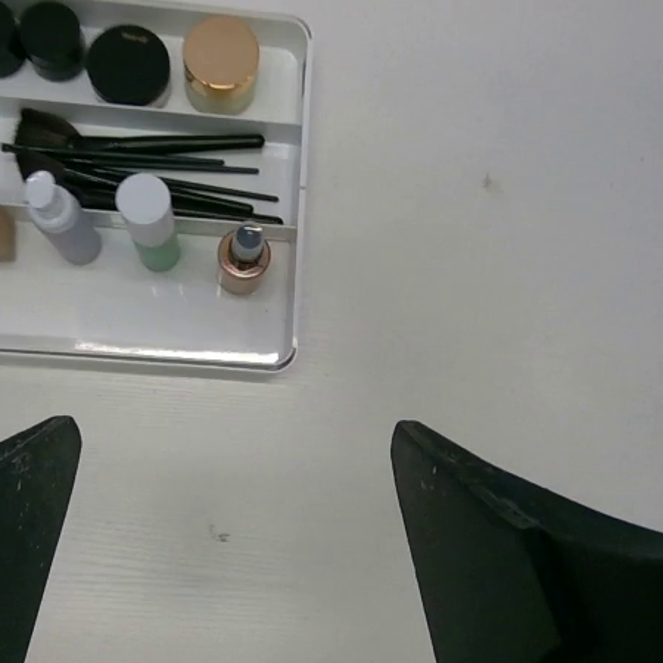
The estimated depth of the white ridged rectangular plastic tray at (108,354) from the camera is 427 millimeters.
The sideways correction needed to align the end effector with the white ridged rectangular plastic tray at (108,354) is 105 millimeters left.
